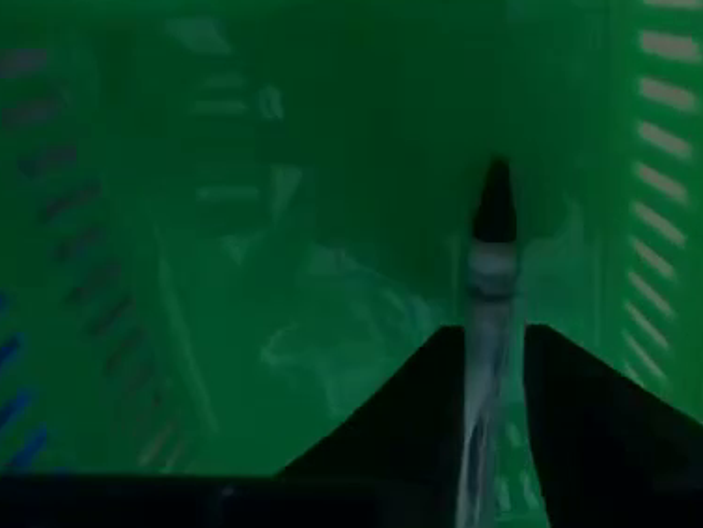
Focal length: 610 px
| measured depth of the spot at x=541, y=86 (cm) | 9.6 |
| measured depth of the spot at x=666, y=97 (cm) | 8.7 |
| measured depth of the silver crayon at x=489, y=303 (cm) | 10.6 |
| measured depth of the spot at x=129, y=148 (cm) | 10.7 |
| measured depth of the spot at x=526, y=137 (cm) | 10.0 |
